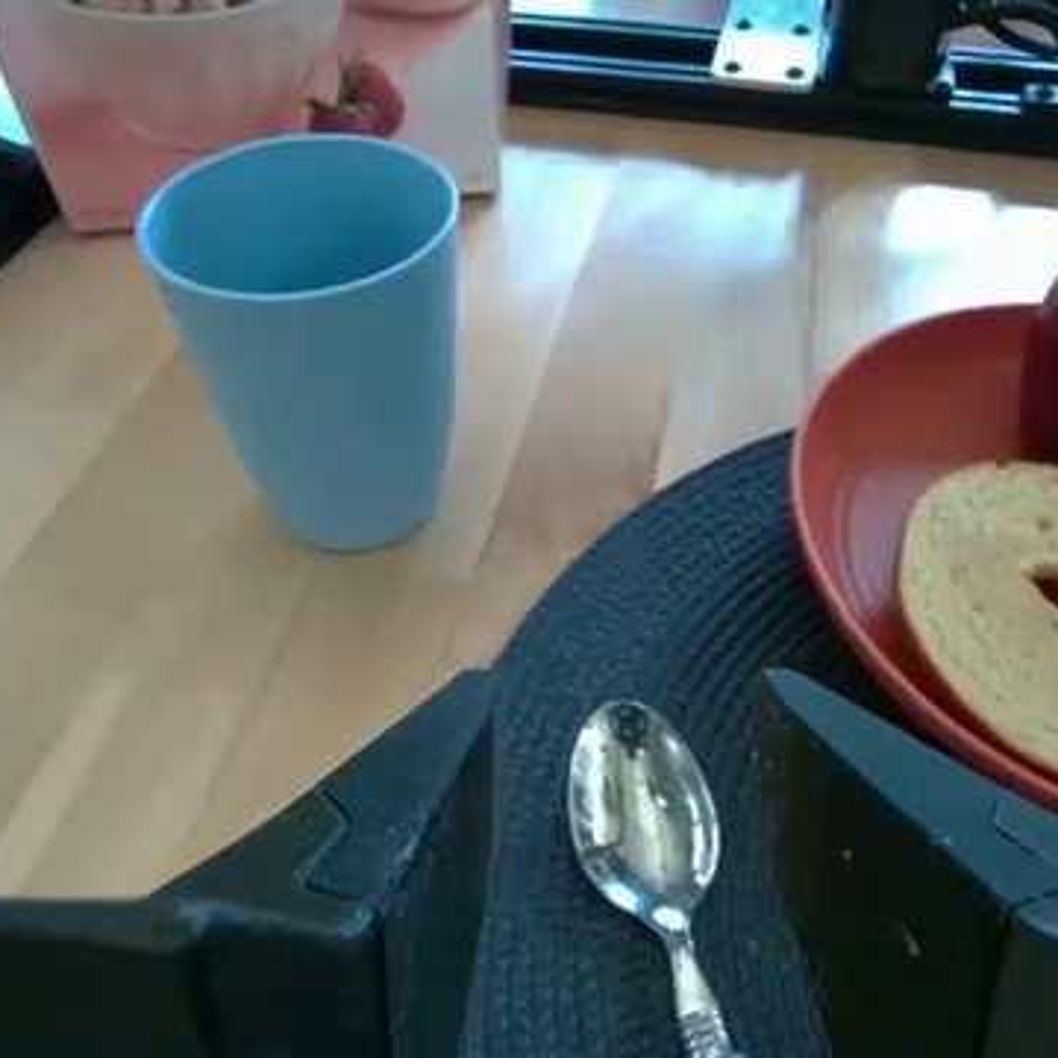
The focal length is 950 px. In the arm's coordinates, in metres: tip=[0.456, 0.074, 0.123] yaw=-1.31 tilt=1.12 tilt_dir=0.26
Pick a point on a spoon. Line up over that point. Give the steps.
Spoon: at (645, 836)
Where the gripper would land: (590, 1046)
Error right in the image ≈ 0.013 m
Error up in the image ≈ 0.039 m
Image right, in the arm's axes = (cos(yaw), sin(yaw)) = (cos(-1.31), sin(-1.31)) = (0.258, -0.966)
Image up, in the arm's axes = (-sin(yaw), cos(yaw)) = (0.966, 0.258)
Move = error right × image right + error up × image up = 0.013 × (0.258, -0.966) + 0.039 × (0.966, 0.258) = (0.041, -0.002) m
New position = tip + move = (0.456, 0.074) + (0.041, -0.002) = (0.497, 0.072) m
Length of the move = √(0.041² + (-0.002)²) = 0.041 m
Lined up before moving (within 0.02 m)? 0.041 ≥ 0.02, so no
